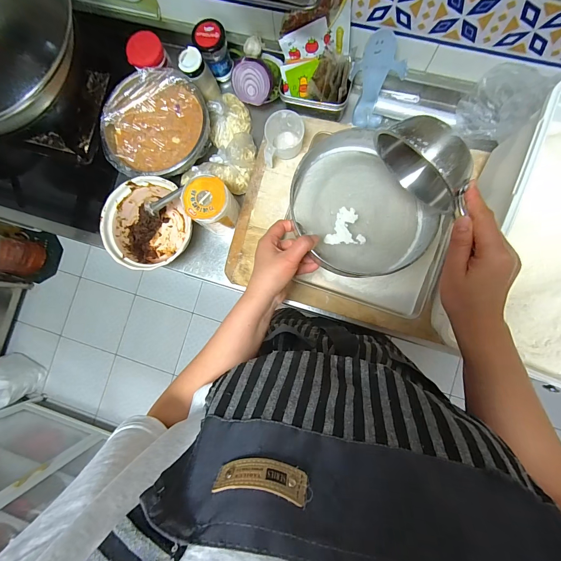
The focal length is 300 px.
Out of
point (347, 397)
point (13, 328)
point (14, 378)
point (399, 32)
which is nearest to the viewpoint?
point (347, 397)

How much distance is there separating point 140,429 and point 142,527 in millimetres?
134

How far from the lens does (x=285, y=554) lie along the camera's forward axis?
15.0 cm

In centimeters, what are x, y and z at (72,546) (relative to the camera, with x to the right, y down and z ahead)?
(-11.1, 14.1, 15.8)

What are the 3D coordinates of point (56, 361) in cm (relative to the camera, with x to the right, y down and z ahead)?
(-111.8, 40.4, 148.2)

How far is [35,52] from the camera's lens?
624 millimetres

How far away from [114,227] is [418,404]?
1.994 feet

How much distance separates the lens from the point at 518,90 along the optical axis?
1.653 ft

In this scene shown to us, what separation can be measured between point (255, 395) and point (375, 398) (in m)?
0.107

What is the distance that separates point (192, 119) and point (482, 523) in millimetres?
689

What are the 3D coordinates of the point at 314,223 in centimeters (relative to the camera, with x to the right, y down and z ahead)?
(6.3, -10.4, 54.3)

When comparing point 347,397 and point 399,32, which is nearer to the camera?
point 347,397

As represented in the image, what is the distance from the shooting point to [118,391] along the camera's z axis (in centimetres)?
143.8

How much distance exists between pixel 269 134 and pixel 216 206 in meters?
0.197

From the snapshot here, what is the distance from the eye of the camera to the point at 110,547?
14.7cm

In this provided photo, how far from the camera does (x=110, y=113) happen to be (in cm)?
59.1

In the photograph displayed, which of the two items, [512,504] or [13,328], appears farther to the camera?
[13,328]

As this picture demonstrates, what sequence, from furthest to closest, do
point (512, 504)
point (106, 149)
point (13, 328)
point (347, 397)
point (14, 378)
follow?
1. point (13, 328)
2. point (14, 378)
3. point (106, 149)
4. point (347, 397)
5. point (512, 504)

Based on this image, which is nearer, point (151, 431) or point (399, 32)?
point (151, 431)

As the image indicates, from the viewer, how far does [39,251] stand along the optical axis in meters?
1.489

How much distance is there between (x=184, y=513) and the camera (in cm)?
16.7

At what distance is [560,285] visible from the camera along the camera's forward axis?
478mm

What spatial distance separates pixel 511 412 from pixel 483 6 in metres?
0.555
